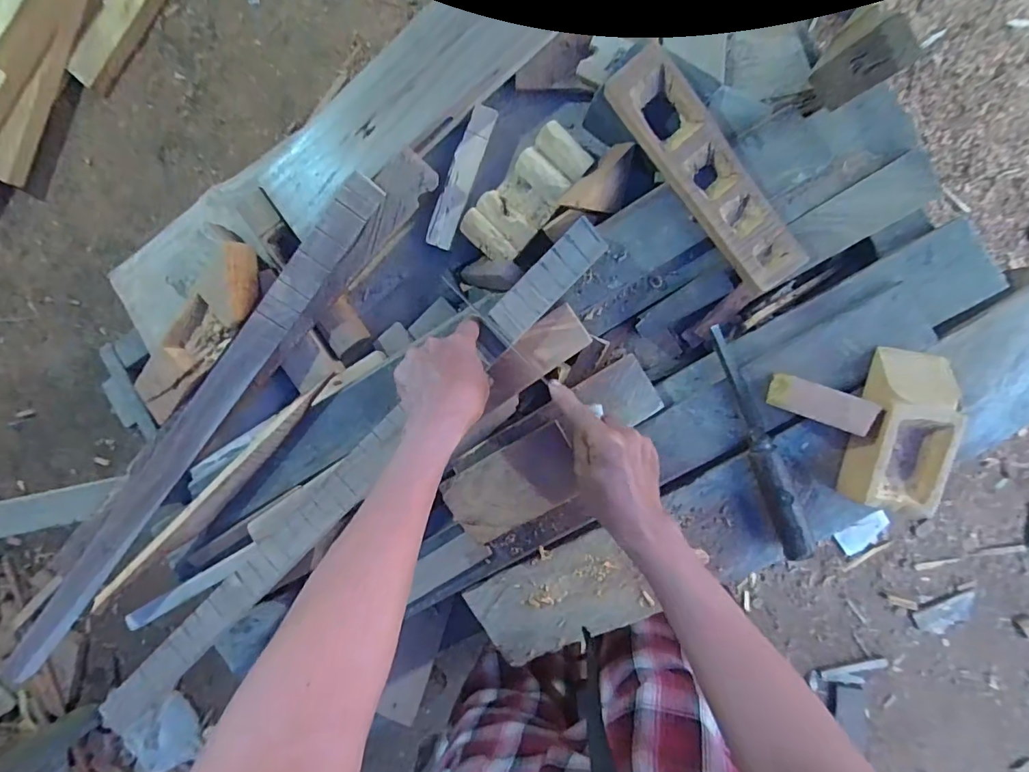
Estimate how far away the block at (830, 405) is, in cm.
46.7
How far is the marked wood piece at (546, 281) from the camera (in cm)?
48.5
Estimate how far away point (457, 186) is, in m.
0.548
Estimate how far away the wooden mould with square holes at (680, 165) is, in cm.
48.0
